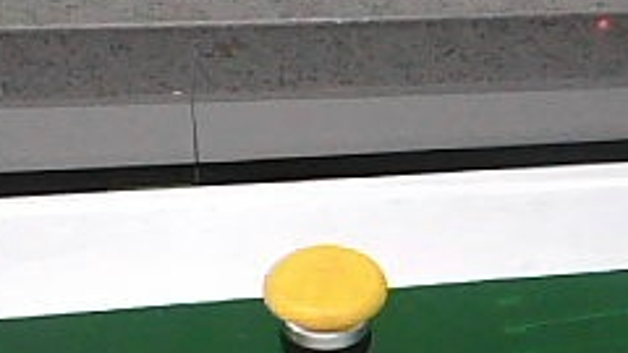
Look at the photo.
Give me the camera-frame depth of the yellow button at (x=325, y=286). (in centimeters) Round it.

Roughly 39 cm

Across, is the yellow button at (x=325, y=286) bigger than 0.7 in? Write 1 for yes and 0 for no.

1

